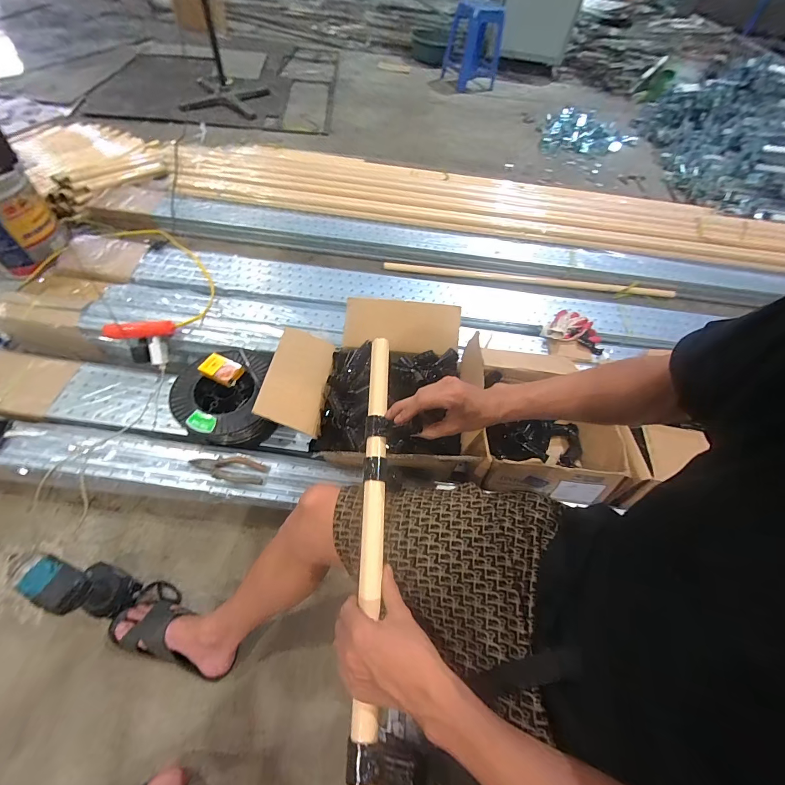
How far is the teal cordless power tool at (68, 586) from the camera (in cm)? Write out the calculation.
Edges: (9, 572), (141, 593)
True span parallel to the image plane ≈ 25.3 cm
Span in the image = sqrt((141 - 9)^2 + (593 - 572)^2) = 134 px
Focal length ≈ 360 px
Distance = focal length * true span / span in the image = 360 * 25.3 / 134 = 68.0 cm
